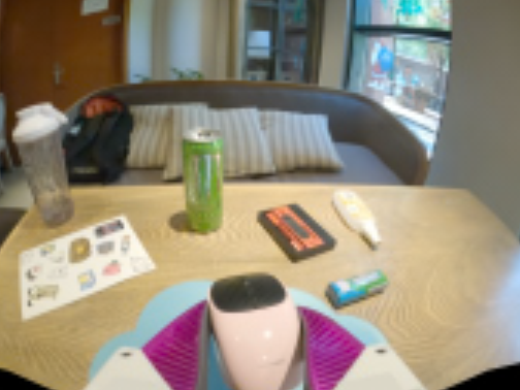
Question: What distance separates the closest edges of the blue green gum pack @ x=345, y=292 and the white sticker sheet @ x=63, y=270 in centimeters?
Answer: 23.3

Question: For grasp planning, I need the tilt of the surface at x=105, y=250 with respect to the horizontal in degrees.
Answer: 0

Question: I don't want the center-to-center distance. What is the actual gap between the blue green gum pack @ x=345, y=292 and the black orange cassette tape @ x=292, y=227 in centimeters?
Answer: 6.5

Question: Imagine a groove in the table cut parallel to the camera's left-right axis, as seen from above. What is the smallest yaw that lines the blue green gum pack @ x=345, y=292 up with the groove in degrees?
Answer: 17

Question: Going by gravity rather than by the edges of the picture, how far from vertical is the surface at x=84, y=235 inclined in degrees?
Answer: 90

